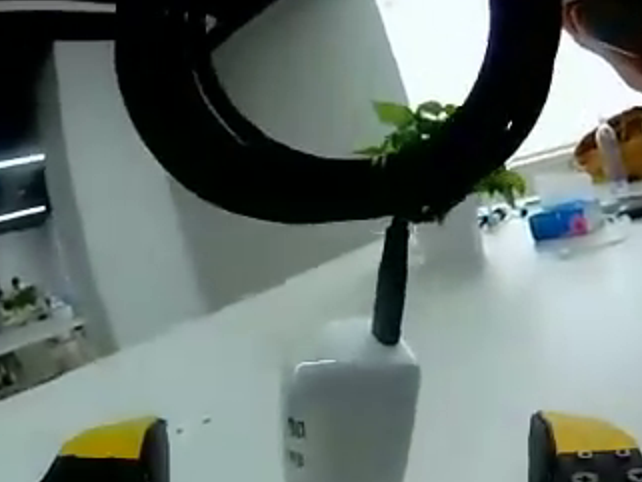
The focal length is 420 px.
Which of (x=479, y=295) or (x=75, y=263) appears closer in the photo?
(x=479, y=295)

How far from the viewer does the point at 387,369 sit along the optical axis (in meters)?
0.106

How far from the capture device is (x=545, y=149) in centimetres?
192.0

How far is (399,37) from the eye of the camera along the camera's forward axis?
221.1cm

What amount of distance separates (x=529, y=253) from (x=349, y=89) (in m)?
1.978

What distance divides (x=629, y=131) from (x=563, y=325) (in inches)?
45.01

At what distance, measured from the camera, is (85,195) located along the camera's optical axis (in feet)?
7.554

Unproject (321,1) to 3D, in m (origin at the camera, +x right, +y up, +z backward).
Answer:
(-0.012, 1.529, -2.384)

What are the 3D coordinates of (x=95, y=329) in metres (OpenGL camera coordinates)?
(-1.506, -0.593, -2.481)

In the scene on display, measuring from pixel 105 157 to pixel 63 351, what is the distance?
2286mm

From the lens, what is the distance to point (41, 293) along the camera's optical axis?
408.8 centimetres

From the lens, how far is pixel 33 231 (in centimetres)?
421.2

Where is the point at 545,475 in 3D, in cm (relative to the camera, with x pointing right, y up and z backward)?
(5.1, -5.5, -7.7)

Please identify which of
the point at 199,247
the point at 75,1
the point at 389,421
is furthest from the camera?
the point at 199,247

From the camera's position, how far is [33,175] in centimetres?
417.7

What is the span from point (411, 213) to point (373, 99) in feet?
7.895

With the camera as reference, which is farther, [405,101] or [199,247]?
[199,247]

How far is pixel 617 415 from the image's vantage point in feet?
0.677

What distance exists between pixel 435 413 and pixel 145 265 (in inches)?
100.42

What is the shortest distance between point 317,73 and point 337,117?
0.327 meters

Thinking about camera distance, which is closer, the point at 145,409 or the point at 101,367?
the point at 145,409

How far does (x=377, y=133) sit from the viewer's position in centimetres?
238.7

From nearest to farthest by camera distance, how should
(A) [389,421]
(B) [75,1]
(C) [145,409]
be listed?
(A) [389,421]
(C) [145,409]
(B) [75,1]
